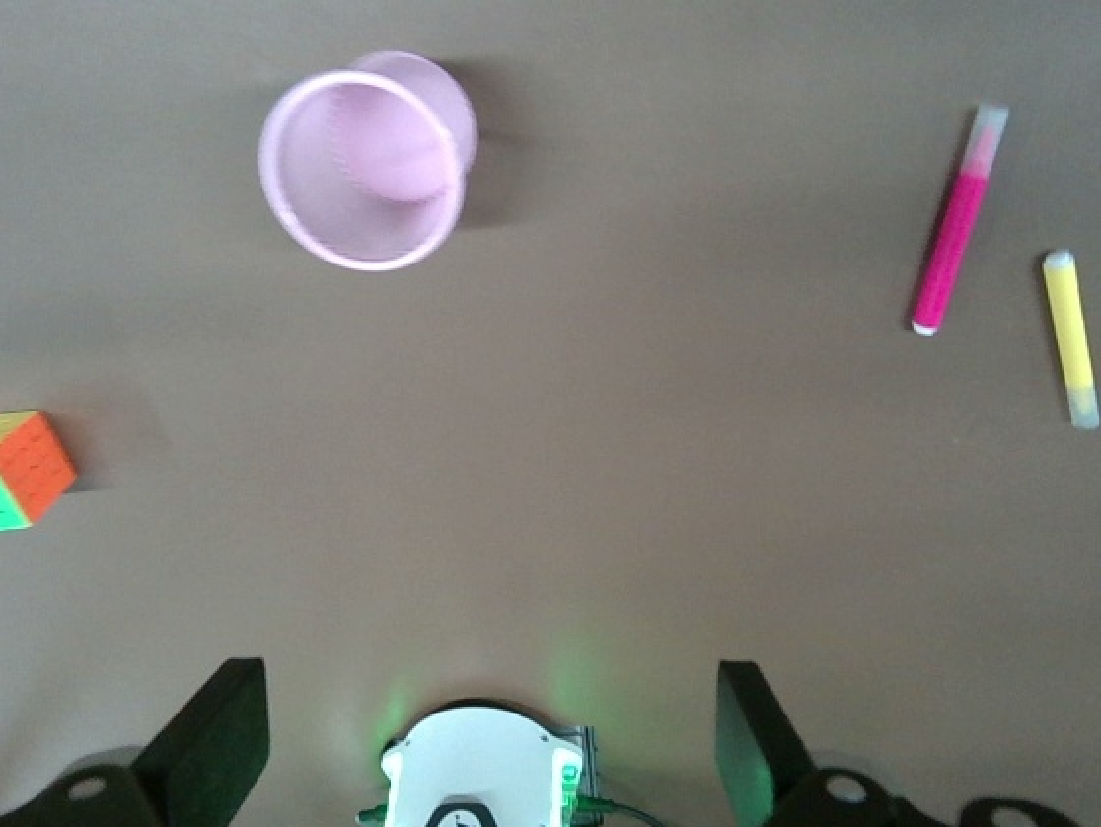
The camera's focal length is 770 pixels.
will need to grip the pink cup near column 369, row 143, how wide is it
(in inches) Digits only.
3.6
For this image, determine the depth of the pink cup near column 369, row 143. (in inches) Digits only.
16.7
Between the pink cup near column 369, row 143 and the pink marker near column 989, row 125, what's the distance (inches)? Digits only.
13.4
How far is the pink marker near column 989, row 125 from me, looking through this camera (inches)? Digits only.
16.3
